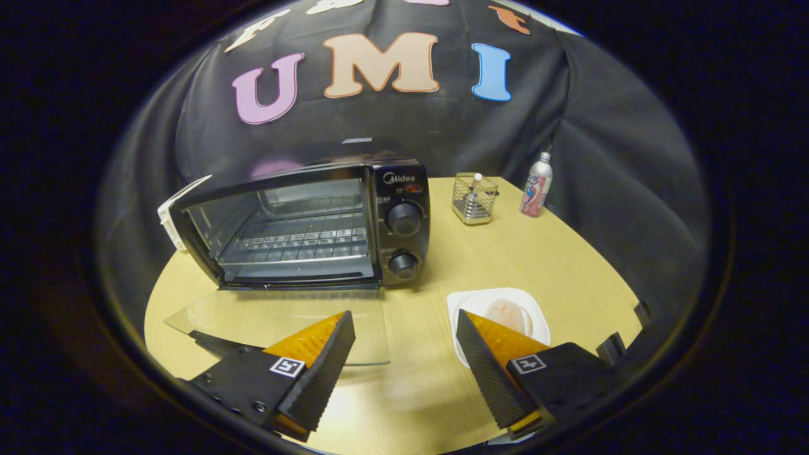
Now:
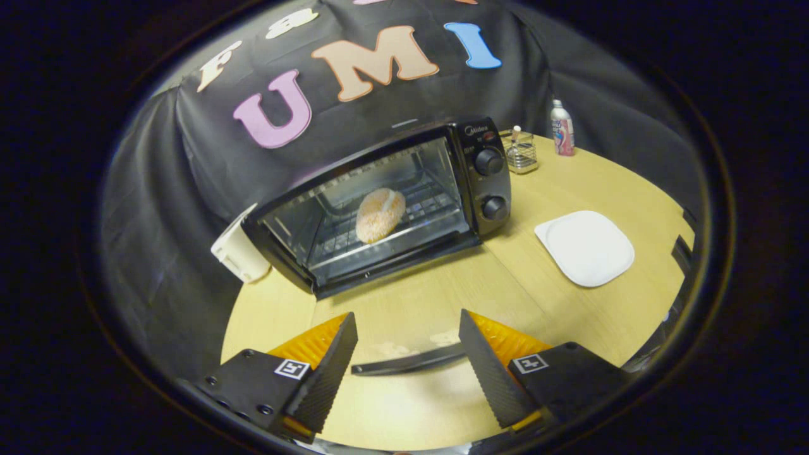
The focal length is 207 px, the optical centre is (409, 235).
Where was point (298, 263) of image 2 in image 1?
[209, 255]
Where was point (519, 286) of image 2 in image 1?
[401, 347]
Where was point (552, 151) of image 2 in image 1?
[515, 207]
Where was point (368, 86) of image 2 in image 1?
[358, 87]
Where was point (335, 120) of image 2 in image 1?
[313, 113]
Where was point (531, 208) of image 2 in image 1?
[458, 267]
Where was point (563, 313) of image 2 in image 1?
[438, 386]
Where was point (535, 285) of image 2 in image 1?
[418, 351]
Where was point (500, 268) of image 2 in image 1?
[392, 323]
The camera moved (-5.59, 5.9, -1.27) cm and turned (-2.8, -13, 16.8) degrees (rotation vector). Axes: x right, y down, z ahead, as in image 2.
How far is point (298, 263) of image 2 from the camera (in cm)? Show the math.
In image 1: (209, 255)
Lens distortion: too large to triangulate
Depth by eye ≈ 25.1 cm
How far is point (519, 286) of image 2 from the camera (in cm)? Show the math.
In image 1: (401, 347)
Lens distortion: too large to triangulate
Depth by eye ≈ 22.7 cm
